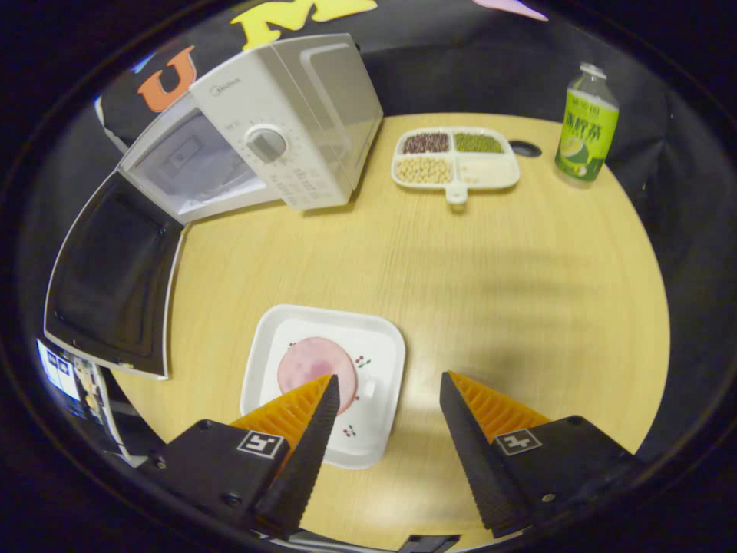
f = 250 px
Query: Estimate depth: the pink food slice at (308, 365).
Result: Around 19.7cm
Query: What distance is the plate at (378, 361) from the camera at?
Result: Around 19.1cm
Query: Quick one: depth of the table at (500, 261)?
Result: Around 20.1cm
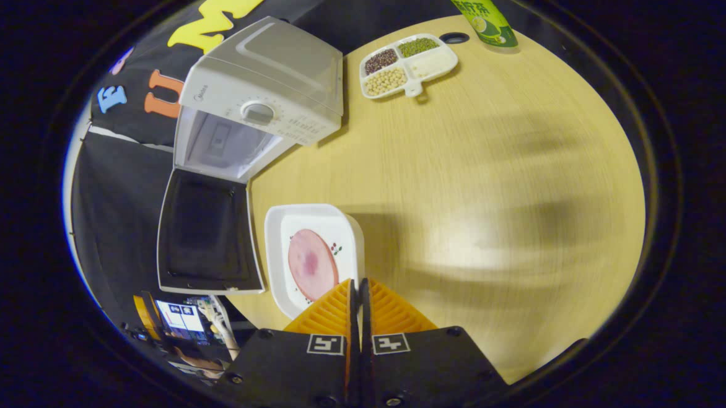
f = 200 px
Query: Estimate depth: the white microwave oven at (263, 86).
Result: Around 16.8cm
Query: What distance is the light wooden desk at (481, 179) from the camera at?
Result: Around 15.8cm
Query: Quick one: depth of the spot at (240, 103)?
Result: Around 17.6cm
